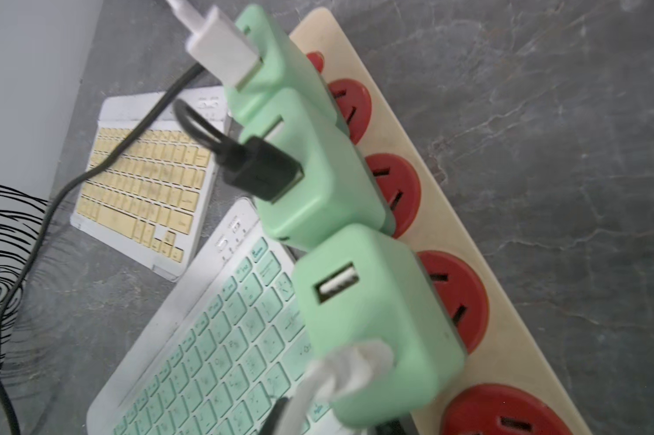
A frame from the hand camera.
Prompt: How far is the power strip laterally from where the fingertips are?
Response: 5.3 cm right

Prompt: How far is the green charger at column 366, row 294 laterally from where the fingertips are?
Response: 0.7 cm right

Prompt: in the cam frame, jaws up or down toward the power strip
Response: up

